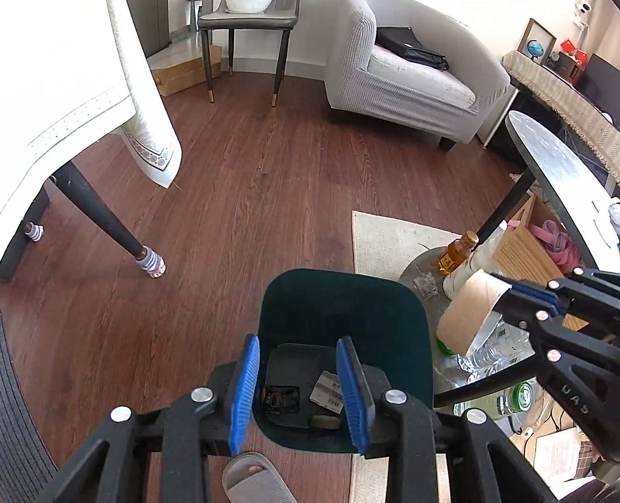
In this photo, of the surface at (464, 310) and the beige rug seen at (390, 240), the one closer to the camera is the surface at (464, 310).
The difference in camera distance, the crumpled paper seen at (326, 391) minus the cloth-covered table leg seen at (106, 217), is 114 mm.
Between the amber bottle seen at (457, 251) and the grey slipper seen at (269, 492), the object deeper in the scene is the amber bottle.
